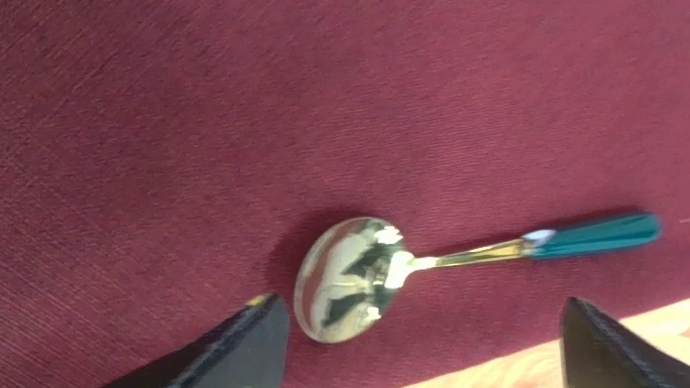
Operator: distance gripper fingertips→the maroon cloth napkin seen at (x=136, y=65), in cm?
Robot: Around 9.1 cm, I'd say.
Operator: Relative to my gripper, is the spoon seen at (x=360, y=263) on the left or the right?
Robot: I'm going with left.
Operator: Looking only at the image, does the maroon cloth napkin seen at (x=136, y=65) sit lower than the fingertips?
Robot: No.
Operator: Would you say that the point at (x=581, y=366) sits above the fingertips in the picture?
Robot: No.
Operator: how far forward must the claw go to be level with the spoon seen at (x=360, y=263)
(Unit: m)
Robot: 0.042 m from the fingertips.
